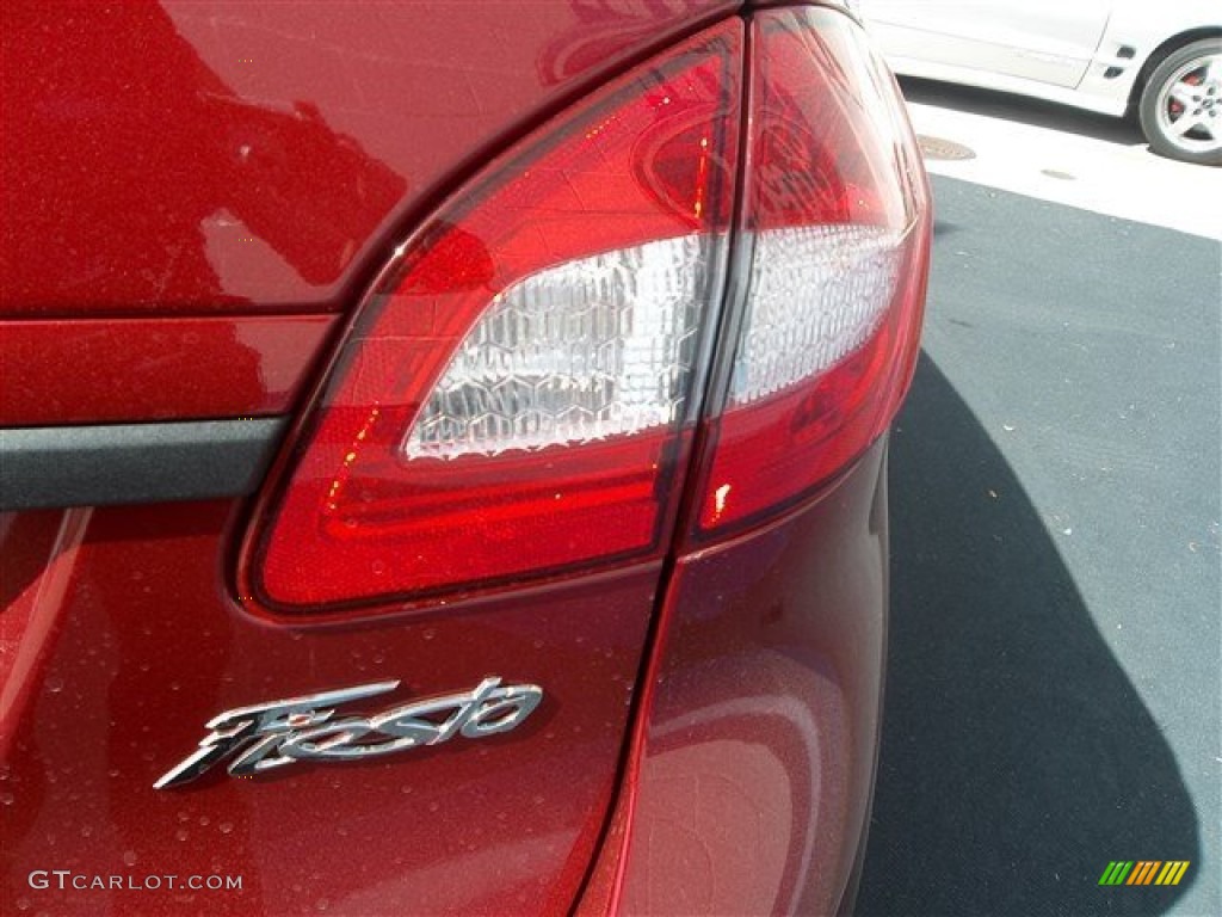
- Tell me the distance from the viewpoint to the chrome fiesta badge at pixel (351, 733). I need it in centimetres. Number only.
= 72.1
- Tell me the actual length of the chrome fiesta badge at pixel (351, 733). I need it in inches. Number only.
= 6.1
